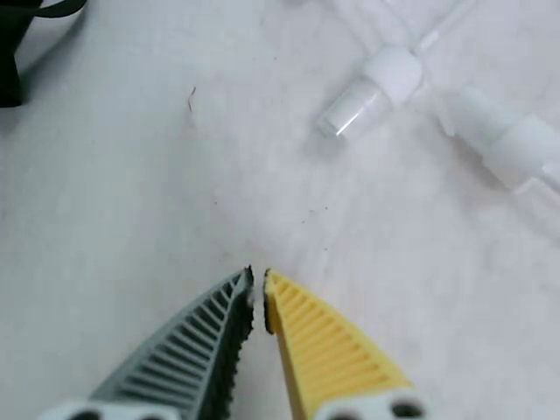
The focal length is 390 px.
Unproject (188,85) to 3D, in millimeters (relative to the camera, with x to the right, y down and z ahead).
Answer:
(-47, -65, 206)

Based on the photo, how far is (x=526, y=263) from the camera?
5.70 inches

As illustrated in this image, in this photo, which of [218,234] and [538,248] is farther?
[218,234]

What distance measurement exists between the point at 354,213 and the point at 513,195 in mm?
60

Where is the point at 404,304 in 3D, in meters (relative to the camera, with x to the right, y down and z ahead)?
(0.048, 0.035, 0.151)

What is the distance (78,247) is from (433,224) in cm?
16.4

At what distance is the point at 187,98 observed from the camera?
0.203 meters

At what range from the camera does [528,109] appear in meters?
0.161

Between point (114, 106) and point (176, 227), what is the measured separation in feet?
0.268

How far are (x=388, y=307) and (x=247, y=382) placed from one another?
0.205ft

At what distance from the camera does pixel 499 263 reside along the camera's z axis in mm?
147

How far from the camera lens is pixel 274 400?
152 mm

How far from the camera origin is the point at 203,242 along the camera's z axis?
0.584 feet

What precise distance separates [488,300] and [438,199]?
4.2 cm

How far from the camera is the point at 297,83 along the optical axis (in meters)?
0.190

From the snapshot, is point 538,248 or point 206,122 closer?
point 538,248

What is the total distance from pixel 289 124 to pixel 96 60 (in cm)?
12.5

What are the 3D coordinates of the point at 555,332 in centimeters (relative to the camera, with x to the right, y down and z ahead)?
(9.5, 4.2, 13.6)

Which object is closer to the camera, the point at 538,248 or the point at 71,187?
the point at 538,248

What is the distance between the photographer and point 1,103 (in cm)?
22.6

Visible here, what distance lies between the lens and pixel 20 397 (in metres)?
0.178
